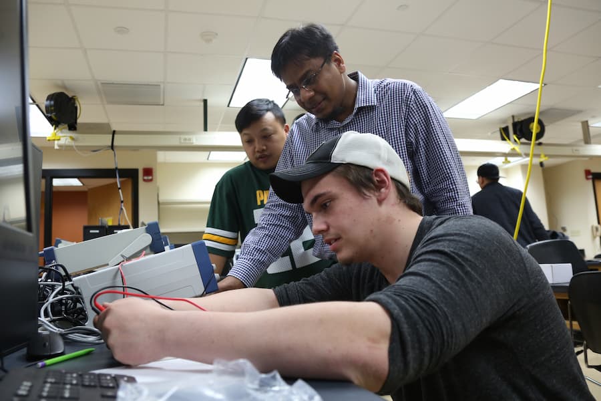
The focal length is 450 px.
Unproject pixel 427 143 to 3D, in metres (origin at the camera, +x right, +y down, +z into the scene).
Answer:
(0.37, -0.17, 1.32)

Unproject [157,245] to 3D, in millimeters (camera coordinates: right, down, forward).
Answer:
(-453, 143, 1421)

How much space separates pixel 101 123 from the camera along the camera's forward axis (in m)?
5.41

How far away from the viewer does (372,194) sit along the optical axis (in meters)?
0.82

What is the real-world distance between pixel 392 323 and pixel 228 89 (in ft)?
13.8

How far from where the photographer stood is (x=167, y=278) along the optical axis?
1.09 m

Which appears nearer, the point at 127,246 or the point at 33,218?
the point at 33,218

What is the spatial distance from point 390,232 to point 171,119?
4.97m

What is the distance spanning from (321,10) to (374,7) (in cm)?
37

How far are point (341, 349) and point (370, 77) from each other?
404cm

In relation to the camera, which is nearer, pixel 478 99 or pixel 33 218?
pixel 33 218

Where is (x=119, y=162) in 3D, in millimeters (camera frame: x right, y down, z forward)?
(-2534, -537, 6250)

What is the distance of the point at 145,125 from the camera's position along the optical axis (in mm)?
5633

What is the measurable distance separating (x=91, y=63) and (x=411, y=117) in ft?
10.8

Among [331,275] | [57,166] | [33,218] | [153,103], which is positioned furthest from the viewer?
[57,166]

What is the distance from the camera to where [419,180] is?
4.37 ft

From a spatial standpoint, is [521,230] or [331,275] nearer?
[331,275]

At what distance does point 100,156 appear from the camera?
606 centimetres

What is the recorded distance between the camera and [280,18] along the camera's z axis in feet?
10.5

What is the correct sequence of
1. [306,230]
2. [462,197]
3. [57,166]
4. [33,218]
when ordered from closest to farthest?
[33,218]
[462,197]
[306,230]
[57,166]

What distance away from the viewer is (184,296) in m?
1.10

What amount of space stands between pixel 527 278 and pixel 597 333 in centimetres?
165

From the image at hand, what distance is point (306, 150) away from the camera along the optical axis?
1.50 meters
